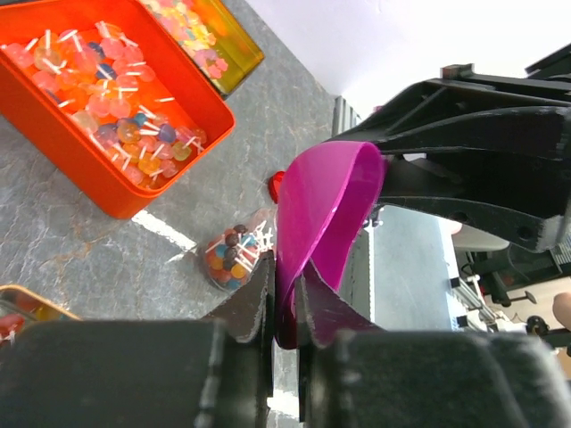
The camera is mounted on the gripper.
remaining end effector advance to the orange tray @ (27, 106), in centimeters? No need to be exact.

16

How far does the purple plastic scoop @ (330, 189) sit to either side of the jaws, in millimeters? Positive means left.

-17

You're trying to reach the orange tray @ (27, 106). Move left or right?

left

